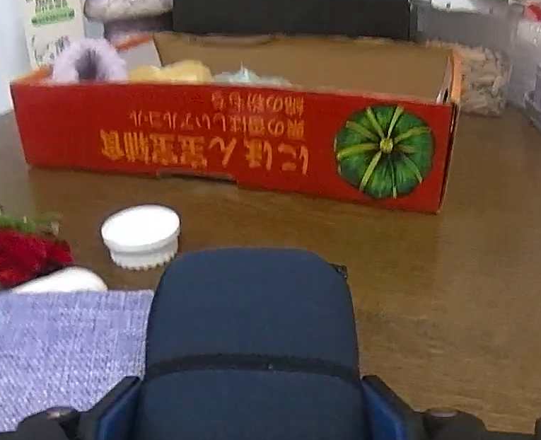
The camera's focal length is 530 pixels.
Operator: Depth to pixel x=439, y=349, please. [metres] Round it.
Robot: 0.21 m.
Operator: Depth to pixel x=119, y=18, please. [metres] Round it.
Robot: 0.56 m.
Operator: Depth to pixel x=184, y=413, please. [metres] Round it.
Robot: 0.11 m.
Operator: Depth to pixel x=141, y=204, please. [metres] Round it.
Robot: 0.33 m.
